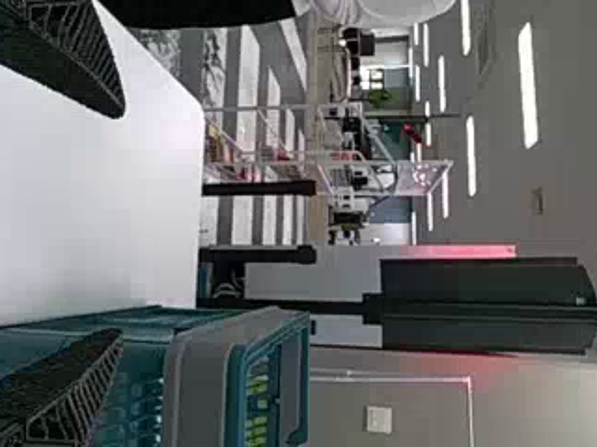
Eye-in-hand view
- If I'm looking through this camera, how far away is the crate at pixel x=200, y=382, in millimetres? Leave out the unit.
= 281
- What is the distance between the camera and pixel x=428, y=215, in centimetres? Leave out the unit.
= 629.1
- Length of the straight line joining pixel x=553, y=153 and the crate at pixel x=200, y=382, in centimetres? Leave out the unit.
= 426.1
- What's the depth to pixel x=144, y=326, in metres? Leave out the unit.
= 0.391
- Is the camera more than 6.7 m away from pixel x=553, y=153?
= No
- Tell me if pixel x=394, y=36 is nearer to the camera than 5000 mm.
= No
